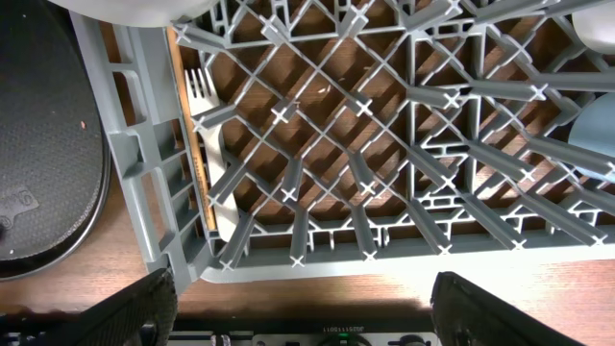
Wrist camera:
- offset from gripper axis to the light blue cup at column 592, row 133: 22.1cm to the right, 0.0cm up
- the fork at column 204, row 100 alignment move from the gripper axis: 8.6cm to the left, 1.8cm up
- forward distance from the gripper tips along the gripper's pointing direction to the fork at column 204, row 100: 19.2cm
